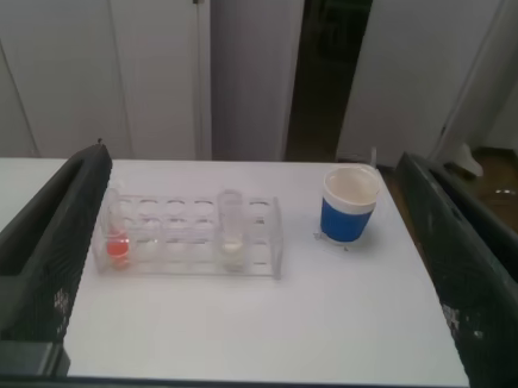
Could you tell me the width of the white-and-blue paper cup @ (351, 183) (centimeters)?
around 6.2 centimeters
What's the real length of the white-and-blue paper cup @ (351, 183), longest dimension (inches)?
around 4.1 inches
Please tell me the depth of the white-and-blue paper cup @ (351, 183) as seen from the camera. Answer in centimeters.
around 51.4 centimeters
